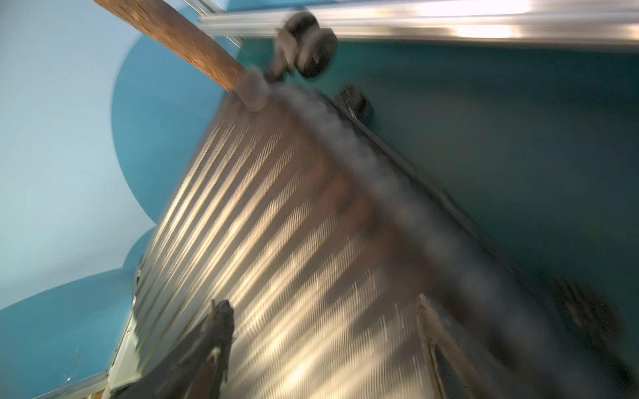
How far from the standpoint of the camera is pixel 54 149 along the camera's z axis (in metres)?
0.434

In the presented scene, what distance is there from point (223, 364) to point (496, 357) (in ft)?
0.435

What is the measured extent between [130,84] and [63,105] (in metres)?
0.119

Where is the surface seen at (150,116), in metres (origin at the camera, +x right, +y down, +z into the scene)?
(-0.400, -0.174, 0.534)

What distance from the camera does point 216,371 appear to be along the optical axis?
0.284 ft

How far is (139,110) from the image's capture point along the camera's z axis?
51.5cm

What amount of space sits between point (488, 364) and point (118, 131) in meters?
0.684

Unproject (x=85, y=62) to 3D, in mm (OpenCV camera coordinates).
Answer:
(-448, -236, 429)

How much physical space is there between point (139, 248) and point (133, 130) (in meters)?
0.311

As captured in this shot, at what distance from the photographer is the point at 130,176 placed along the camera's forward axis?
0.550 meters

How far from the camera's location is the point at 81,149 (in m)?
0.465

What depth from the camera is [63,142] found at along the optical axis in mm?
441

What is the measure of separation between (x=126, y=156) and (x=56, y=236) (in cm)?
21.2

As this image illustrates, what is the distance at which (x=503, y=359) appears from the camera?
114 mm

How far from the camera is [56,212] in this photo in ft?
1.553

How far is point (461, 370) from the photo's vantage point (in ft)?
0.232

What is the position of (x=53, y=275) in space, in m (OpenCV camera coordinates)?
(-0.613, 0.176, 0.517)
